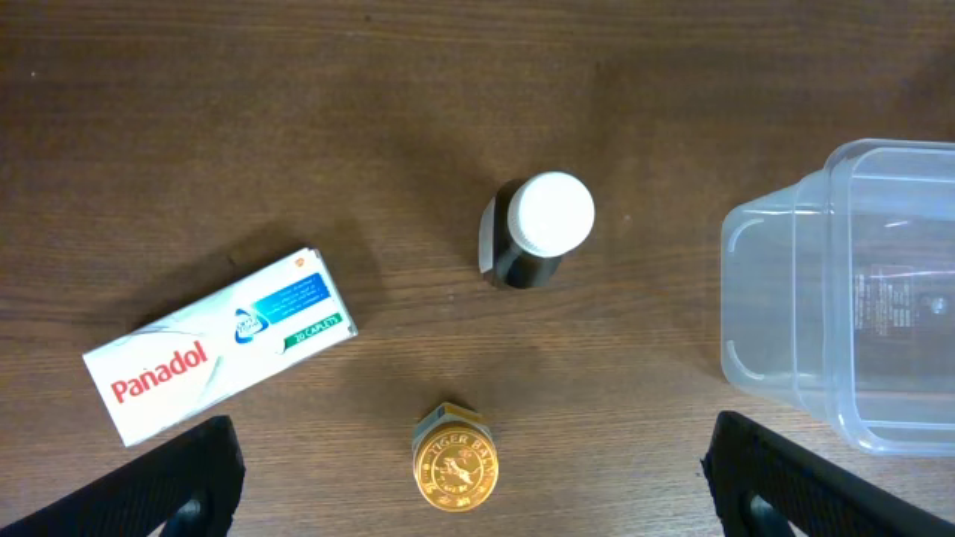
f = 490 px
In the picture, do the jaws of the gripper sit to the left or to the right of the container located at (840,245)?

left

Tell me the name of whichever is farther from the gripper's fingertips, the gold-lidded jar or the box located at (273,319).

box

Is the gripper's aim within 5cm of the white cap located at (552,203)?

yes

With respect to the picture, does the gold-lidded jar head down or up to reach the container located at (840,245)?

up

